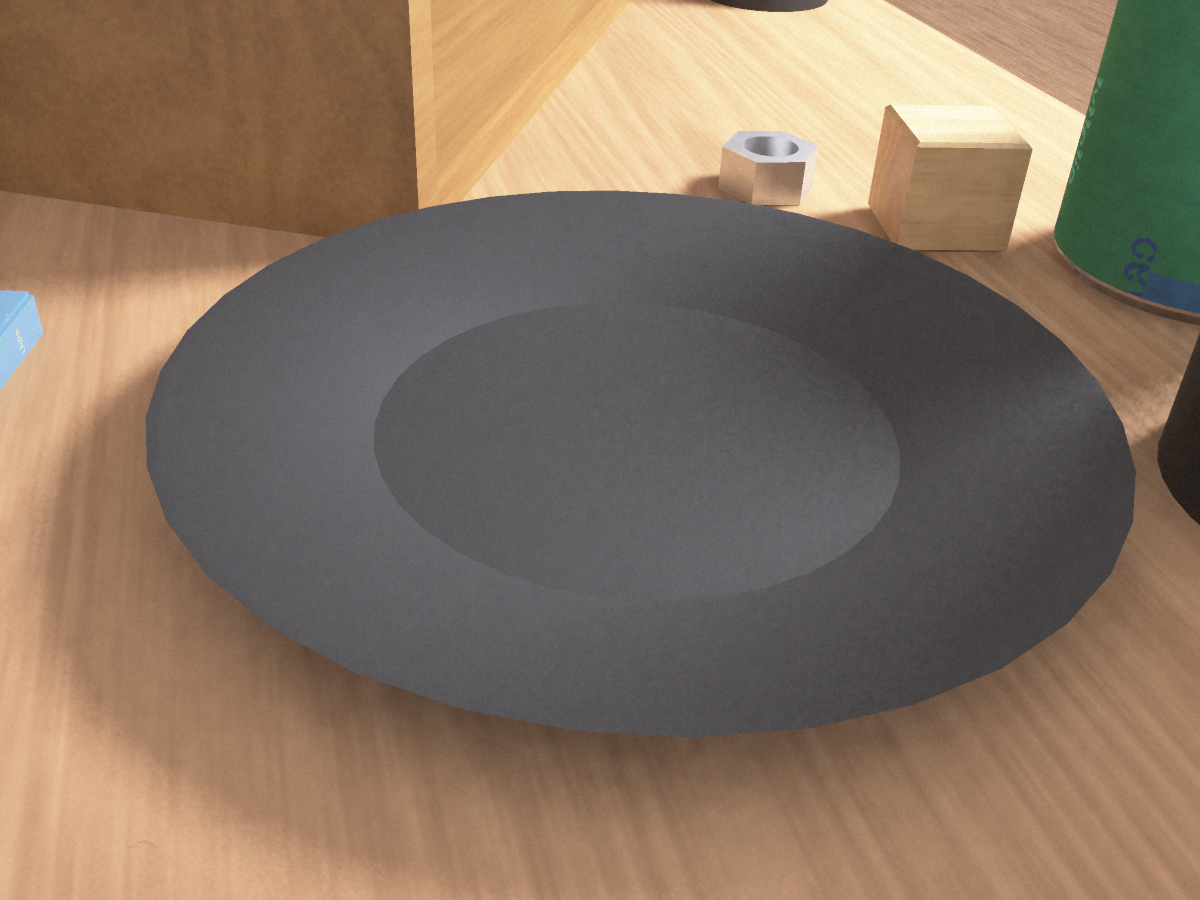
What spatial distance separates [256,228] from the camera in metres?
0.328

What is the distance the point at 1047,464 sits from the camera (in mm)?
227

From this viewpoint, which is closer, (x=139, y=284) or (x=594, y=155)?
(x=139, y=284)

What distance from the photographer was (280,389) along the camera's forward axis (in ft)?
0.790

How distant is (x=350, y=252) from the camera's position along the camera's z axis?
285 millimetres

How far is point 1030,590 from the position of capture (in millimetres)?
194

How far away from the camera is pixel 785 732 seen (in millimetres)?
186

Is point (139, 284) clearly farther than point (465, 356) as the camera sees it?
Yes

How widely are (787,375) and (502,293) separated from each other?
0.072 meters

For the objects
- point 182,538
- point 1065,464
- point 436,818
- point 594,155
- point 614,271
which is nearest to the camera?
point 436,818

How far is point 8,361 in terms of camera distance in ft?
0.853

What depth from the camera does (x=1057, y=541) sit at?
205mm

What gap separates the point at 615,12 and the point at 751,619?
386mm

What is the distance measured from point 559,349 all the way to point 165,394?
8.7 cm

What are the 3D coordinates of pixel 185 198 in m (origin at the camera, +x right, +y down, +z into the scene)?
(-0.114, -0.069, 0.329)

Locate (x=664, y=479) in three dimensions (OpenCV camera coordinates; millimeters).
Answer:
(13, 6, 233)

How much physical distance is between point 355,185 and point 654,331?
0.094m
